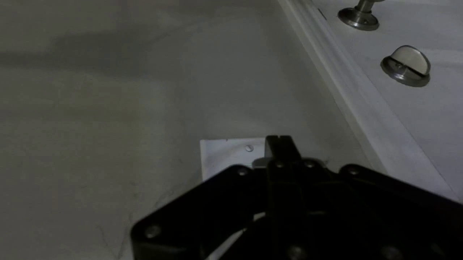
Before the grasp: does the deadbolt fit within a 9 centimetres grip aperture?
Answer: yes
Let me know the depth of the deadbolt.
Answer: 34.7 centimetres
